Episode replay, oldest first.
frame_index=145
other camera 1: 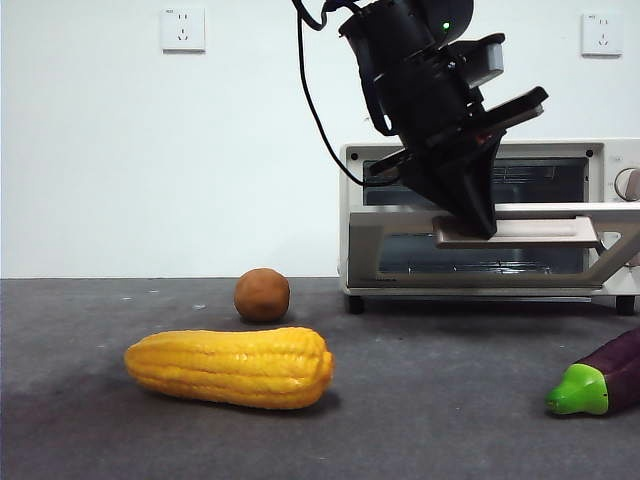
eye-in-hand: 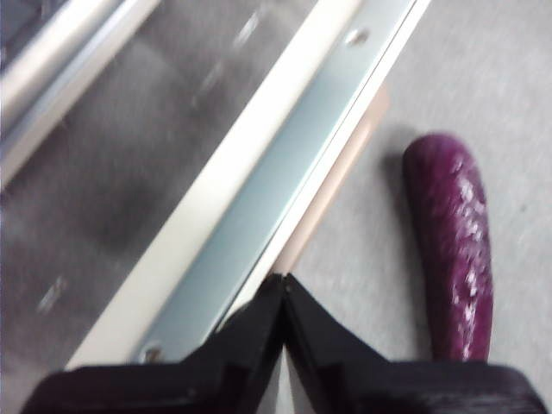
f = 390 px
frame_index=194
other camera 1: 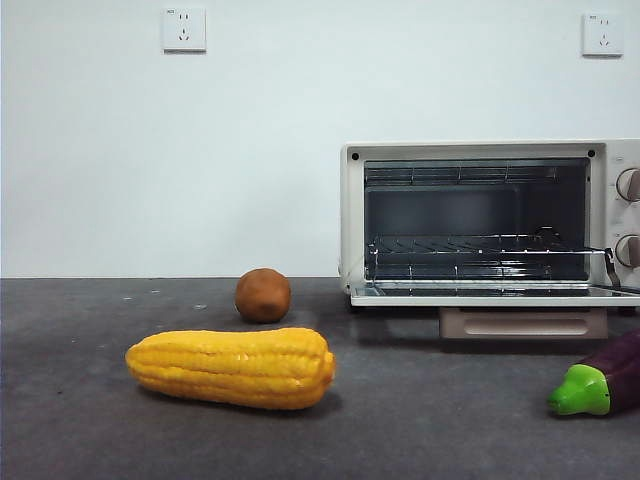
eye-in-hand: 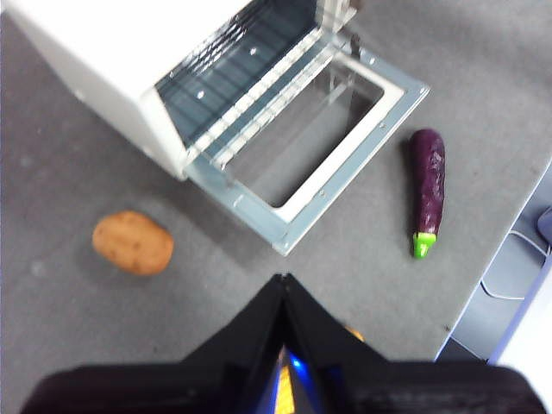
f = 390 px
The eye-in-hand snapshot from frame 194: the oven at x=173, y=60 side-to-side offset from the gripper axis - 9.1 centimeters left
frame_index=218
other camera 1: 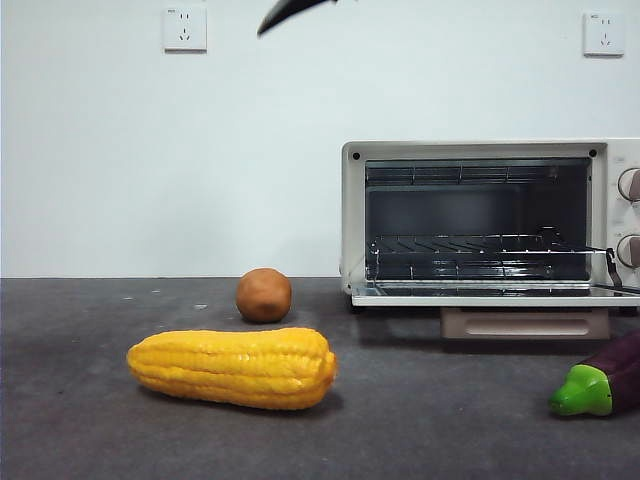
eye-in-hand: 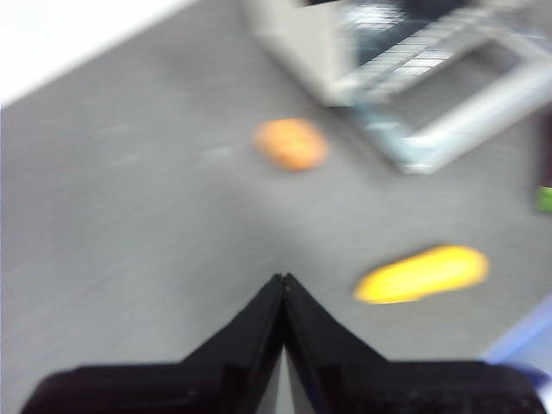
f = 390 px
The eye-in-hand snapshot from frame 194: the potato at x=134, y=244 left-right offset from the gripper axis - 16.4 centimeters left
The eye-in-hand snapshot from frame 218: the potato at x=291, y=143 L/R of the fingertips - Right
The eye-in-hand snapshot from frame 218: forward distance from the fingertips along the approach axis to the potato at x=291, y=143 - 42.1 centimeters
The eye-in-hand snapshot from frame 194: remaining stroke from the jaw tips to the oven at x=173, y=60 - 24.3 centimeters
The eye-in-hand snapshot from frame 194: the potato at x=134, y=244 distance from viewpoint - 43.2 centimeters
